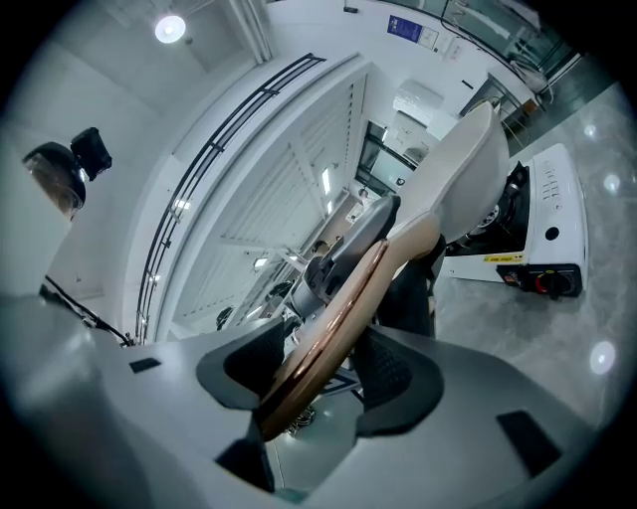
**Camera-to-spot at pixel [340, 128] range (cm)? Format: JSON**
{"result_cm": 277}

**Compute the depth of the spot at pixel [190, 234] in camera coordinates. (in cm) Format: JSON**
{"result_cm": 149}

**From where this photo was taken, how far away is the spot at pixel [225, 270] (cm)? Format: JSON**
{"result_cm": 266}

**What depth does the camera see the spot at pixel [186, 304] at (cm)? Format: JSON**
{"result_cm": 176}

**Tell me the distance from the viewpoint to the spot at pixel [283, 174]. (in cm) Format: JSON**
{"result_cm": 238}

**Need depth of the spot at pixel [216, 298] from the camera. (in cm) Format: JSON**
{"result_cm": 298}

